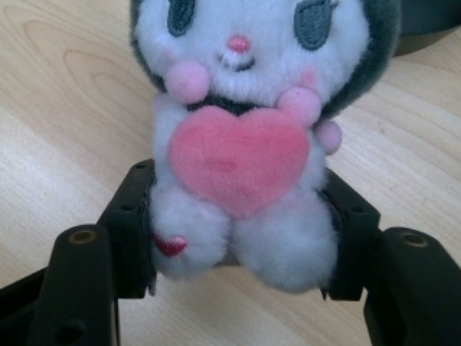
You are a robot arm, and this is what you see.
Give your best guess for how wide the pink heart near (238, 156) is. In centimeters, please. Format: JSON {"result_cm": 2.8}
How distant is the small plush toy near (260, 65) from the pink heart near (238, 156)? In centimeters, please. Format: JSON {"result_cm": 2.0}
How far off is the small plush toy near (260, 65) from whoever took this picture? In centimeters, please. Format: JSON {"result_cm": 6.8}
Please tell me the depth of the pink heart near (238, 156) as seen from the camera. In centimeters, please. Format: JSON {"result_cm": 6.8}
